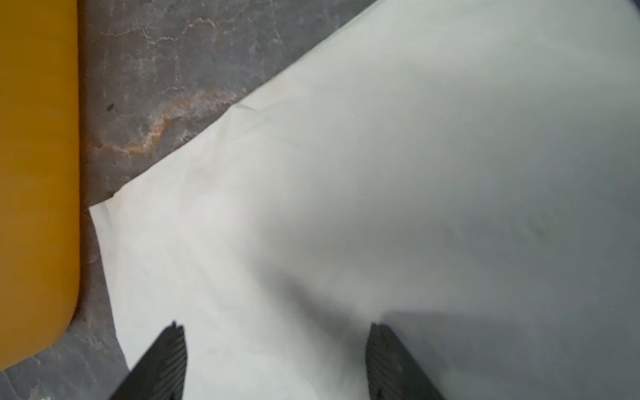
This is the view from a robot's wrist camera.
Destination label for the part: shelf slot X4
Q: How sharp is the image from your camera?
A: Somewhat soft and hazy
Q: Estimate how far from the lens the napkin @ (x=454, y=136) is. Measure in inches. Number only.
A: 3.4
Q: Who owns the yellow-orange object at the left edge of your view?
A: I can't tell who owns it from a photo.
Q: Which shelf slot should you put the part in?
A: Slot X4
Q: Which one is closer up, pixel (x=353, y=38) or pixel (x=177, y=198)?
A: pixel (x=353, y=38)
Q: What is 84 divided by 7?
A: 84 divided by 7 is 12.
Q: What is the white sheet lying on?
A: The white sheet is lying on a grey, cracked-looking surface.
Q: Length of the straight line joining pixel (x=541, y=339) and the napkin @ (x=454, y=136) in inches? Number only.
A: 1.7
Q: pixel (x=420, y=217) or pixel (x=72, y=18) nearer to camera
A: pixel (x=420, y=217)
